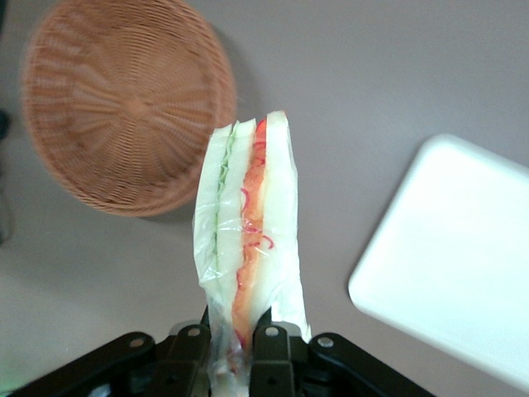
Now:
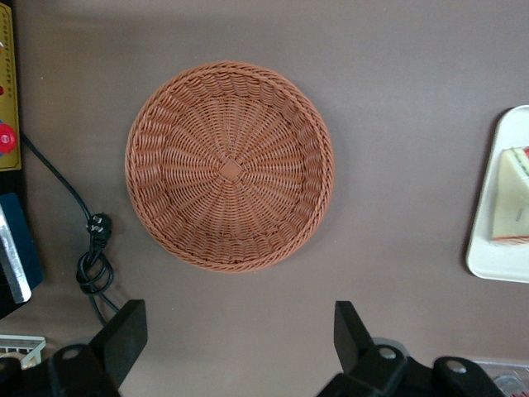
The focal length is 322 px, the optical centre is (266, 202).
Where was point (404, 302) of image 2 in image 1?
hidden
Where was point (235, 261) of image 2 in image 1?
[110, 201]
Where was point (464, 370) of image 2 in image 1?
on the gripper
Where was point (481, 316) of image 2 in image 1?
hidden
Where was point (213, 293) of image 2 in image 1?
[91, 229]
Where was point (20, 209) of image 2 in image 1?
out of view
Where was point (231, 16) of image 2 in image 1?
out of view
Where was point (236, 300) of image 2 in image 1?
[112, 245]
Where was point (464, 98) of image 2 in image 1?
[396, 111]
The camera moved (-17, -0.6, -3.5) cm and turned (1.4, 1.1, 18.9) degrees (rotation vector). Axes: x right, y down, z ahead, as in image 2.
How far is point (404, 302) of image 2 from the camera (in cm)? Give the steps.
In image 1: hidden, so can't triangulate
Depth by eye ≈ 53.1 cm
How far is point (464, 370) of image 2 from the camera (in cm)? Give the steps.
In image 1: it moves with the camera, so can't triangulate
Depth by eye ≈ 9.3 cm
